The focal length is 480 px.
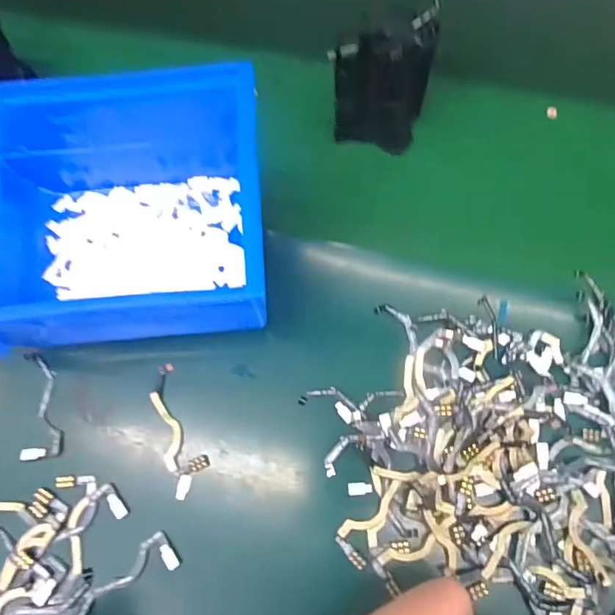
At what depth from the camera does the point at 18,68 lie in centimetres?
30.5

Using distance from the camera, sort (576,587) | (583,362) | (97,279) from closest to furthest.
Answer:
(576,587) < (583,362) < (97,279)

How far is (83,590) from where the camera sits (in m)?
0.21

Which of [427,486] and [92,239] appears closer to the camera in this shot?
[427,486]

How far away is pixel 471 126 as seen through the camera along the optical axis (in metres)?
0.30

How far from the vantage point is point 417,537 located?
0.685 feet

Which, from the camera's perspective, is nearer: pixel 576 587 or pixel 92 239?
pixel 576 587

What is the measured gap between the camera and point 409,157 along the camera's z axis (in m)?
0.29

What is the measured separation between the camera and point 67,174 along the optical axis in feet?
0.89

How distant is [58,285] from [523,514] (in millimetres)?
252

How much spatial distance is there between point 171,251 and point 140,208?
0.03 metres

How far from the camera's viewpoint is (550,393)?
0.22m

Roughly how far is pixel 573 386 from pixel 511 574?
0.296ft

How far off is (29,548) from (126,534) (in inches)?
1.70

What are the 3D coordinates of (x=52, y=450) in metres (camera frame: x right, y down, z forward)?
(-0.122, 0.068, 0.228)

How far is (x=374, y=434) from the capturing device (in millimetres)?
223

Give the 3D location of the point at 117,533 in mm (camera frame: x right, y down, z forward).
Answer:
(-86, 103, 216)

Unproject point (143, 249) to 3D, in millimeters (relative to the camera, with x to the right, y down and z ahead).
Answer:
(-88, -31, 257)

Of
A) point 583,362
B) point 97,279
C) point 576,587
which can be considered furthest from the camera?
point 97,279

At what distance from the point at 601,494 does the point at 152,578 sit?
205 millimetres

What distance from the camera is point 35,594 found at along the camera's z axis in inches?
8.16

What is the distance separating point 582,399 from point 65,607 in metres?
0.25
